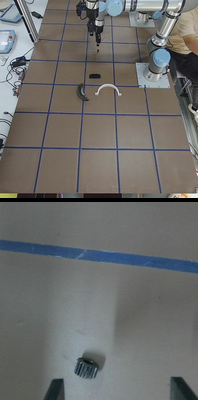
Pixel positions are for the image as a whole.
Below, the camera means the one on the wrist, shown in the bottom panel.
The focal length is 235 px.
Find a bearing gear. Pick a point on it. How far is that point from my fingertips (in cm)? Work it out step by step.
Where the fingertips would meet: pixel (116, 387), depth ≈ 16.0 cm
Bearing gear: pixel (86, 368), depth ≈ 22.2 cm
Forward = object depth - fingertip depth = 22.2 - 16.0 = 6.2 cm
Right of the fingertips ≈ -2.3 cm
Down from the fingertips ≈ 0.4 cm
Straight-line distance = √(forward² + right² + down²) = √(6.2² + (-2.3)² + 0.4²) = 6.6 cm
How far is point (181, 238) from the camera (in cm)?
20.5
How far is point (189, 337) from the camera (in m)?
0.210
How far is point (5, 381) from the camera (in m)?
0.238
